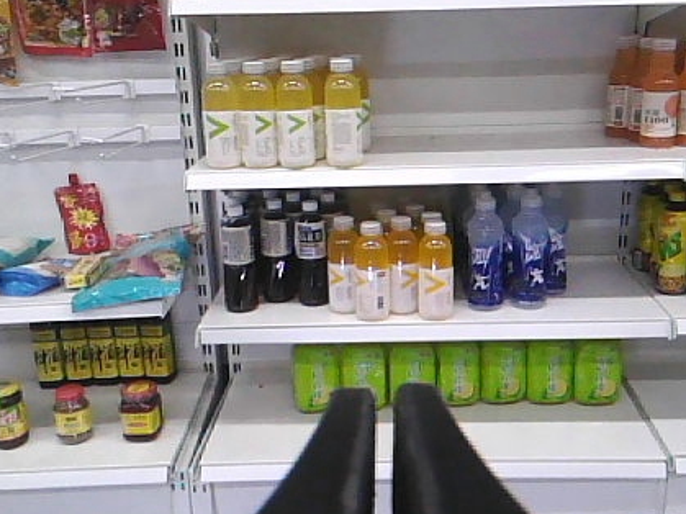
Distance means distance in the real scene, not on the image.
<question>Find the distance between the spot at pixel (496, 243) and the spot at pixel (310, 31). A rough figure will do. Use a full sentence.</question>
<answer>The real-world distance between the spot at pixel (496, 243) and the spot at pixel (310, 31) is approximately 2 feet.</answer>
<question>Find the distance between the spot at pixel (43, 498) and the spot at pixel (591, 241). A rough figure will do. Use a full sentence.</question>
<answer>The real-world distance between the spot at pixel (43, 498) and the spot at pixel (591, 241) is approximately 4 feet.</answer>
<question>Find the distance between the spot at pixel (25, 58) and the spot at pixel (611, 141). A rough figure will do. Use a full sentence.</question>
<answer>The real-world distance between the spot at pixel (25, 58) and the spot at pixel (611, 141) is approximately 4 feet.</answer>
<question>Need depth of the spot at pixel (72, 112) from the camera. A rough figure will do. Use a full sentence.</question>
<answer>Relative to the camera, the spot at pixel (72, 112) sits at a depth of 6 feet.</answer>
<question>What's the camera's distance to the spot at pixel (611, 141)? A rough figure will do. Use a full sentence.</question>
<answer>The spot at pixel (611, 141) lies at roughly 5 feet from the camera.</answer>
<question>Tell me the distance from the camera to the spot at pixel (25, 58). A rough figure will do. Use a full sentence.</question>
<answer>Along the camera's viewing axis, the spot at pixel (25, 58) is 6 feet out.</answer>
